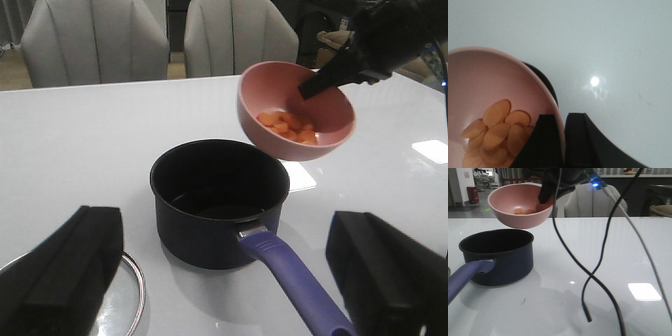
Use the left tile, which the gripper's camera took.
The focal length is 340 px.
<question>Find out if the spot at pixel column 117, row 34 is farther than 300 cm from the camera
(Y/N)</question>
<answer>N.</answer>
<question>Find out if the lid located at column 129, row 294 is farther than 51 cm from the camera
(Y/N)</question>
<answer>N.</answer>
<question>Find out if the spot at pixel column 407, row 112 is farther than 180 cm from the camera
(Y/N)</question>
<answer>N.</answer>
